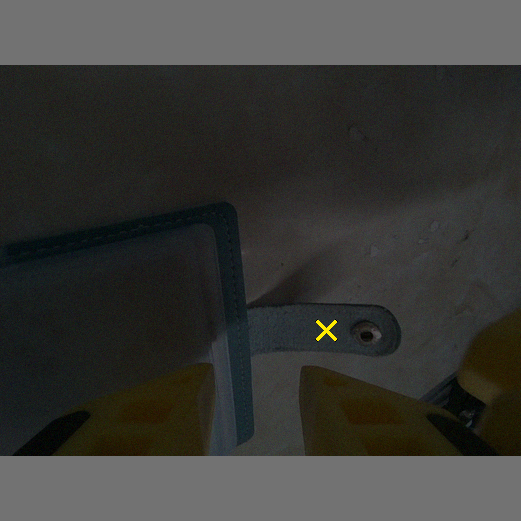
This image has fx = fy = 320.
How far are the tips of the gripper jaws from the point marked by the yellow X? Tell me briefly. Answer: Straight-line range from the fingertips to the point marked by the yellow X: 3.7 cm.
